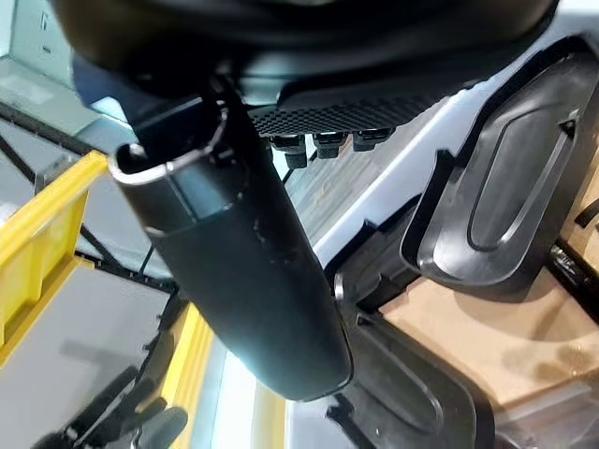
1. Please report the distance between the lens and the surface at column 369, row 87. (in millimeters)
62 mm
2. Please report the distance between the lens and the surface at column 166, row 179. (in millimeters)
55 mm
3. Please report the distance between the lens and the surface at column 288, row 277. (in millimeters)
75 mm
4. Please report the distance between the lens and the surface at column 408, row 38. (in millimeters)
52 mm
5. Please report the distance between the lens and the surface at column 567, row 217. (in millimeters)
256 mm
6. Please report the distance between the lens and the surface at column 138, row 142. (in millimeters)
61 mm
